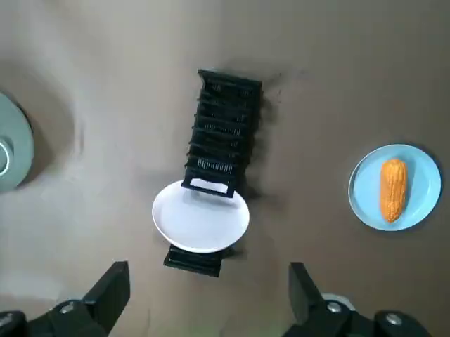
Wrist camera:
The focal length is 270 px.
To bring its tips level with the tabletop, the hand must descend 44.4 cm.
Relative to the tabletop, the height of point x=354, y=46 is 0.0 cm.
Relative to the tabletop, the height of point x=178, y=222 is 11.1 cm.
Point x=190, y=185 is 5.8 cm above the tabletop.
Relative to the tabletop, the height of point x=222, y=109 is 3.0 cm.
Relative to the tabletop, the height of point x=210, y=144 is 3.7 cm.
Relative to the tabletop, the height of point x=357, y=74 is 0.0 cm.
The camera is 58.8 cm above the tabletop.
